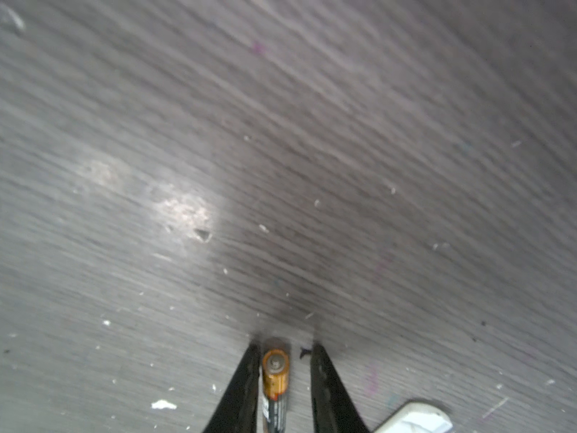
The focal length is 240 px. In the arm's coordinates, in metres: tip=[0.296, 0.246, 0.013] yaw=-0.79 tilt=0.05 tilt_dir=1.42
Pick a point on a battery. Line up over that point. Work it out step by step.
Battery: pixel (274, 371)
Going straight down, the gripper lands at: (284, 357)
Gap right in the image ≈ -0.004 m
Gap up in the image ≈ -0.002 m
Image right, in the arm's axes = (cos(yaw), sin(yaw)) = (cos(-0.79), sin(-0.79)) = (0.704, -0.710)
Image up, in the arm's axes = (-sin(yaw), cos(yaw)) = (0.710, 0.704)
Move = gap right × image right + gap up × image up = -0.004 × (0.704, -0.710) + (-0.002) × (0.710, 0.704) = (-0.004, 0.001) m
Target = tip + move = (0.296, 0.246) + (-0.004, 0.001) = (0.292, 0.247) m
Distance to move = √((-0.004)² + 0.001²) = 0.004 m
Lined up already (within 0.02 m)? 0.004 < 0.02, so yes
